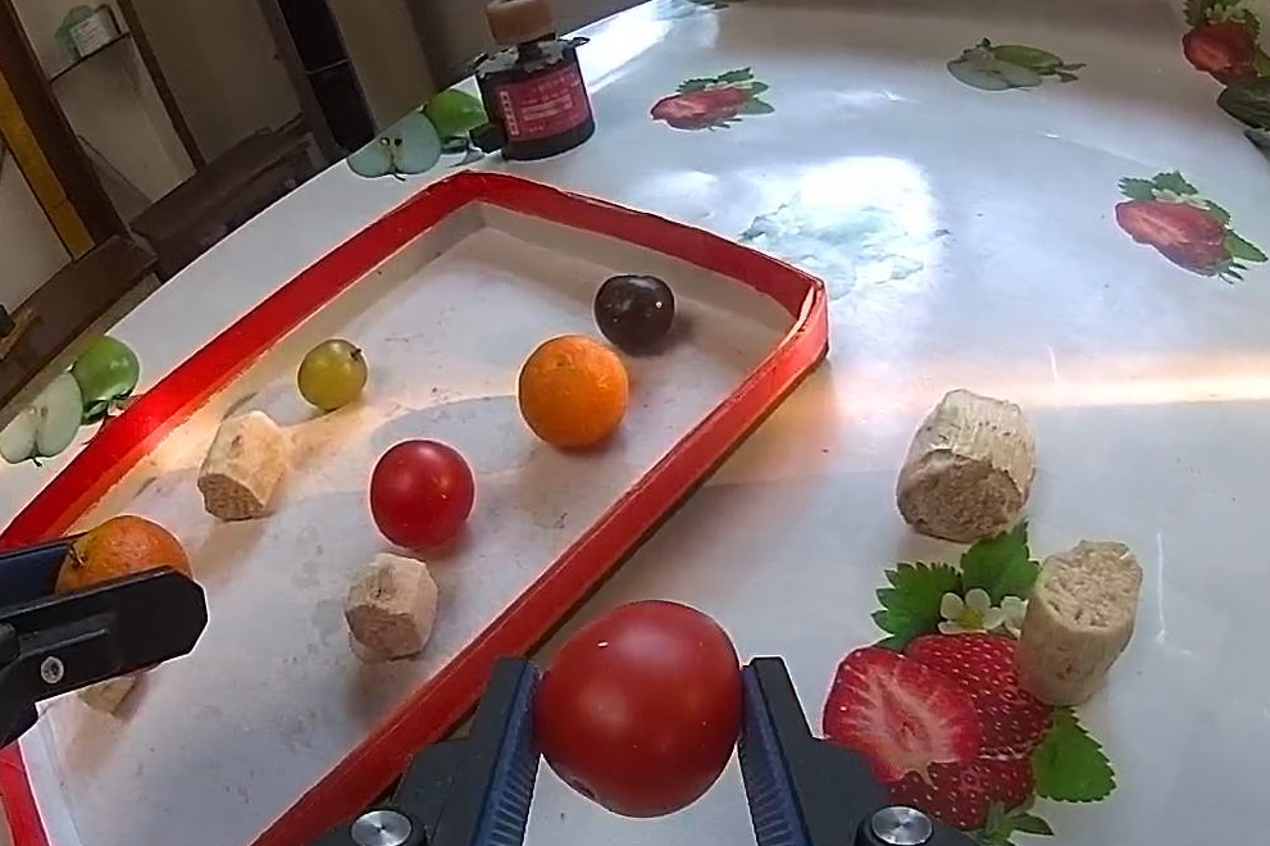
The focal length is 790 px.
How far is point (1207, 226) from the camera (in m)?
0.27
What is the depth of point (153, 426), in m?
0.29
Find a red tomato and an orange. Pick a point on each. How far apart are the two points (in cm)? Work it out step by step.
Red tomato: pixel (637, 706), depth ≈ 10.5 cm
Orange: pixel (573, 383), depth ≈ 23.3 cm
Gap in the image plane ≈ 6.2 cm
Depth gap = 23.3 - 10.5 = 12.8 cm
Total distance = sqrt(gap in the image plane^2 + depth gap^2) = sqrt(6.2^2 + 12.8^2) = 14.2 cm
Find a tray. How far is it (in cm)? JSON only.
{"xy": [253, 742], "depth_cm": 20.1}
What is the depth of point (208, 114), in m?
1.74
